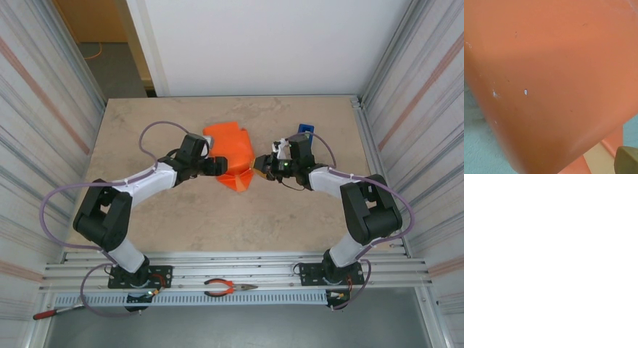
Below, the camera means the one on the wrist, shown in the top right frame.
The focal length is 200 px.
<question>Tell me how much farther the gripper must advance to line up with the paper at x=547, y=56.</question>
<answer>47mm.</answer>
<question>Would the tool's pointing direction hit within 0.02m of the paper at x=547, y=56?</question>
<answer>No.</answer>
